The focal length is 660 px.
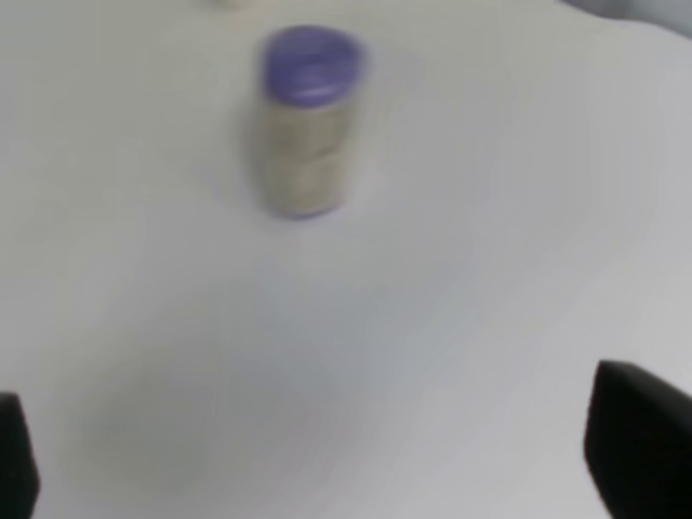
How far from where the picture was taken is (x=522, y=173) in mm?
466

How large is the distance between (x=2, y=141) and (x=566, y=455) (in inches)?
16.92

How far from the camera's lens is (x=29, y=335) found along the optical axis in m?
0.40

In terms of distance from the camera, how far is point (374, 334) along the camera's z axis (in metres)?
0.40

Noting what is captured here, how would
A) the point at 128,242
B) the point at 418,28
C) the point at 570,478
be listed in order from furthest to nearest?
the point at 418,28 → the point at 128,242 → the point at 570,478

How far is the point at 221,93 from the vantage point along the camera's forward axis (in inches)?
19.85

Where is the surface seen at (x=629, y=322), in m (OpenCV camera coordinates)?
(0.168, 0.030, 0.406)

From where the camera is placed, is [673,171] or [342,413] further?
[673,171]

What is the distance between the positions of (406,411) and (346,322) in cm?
6.5

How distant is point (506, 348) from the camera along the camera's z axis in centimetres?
39.4

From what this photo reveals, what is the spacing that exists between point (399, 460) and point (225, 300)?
0.471 feet

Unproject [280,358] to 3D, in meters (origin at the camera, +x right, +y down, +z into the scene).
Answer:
(-0.042, 0.050, 0.389)

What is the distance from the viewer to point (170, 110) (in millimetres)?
495

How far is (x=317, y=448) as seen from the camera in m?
0.36

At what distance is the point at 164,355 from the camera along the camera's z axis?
0.39 metres

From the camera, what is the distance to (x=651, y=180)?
18.35 inches

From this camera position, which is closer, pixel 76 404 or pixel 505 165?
pixel 76 404

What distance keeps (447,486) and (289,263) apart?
0.544ft

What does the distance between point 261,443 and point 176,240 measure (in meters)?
0.15

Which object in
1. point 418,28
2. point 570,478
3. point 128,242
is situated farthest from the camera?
point 418,28

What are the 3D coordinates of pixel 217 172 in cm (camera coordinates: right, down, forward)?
(-9.4, -7.0, 46.4)

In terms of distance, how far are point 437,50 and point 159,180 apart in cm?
24.1
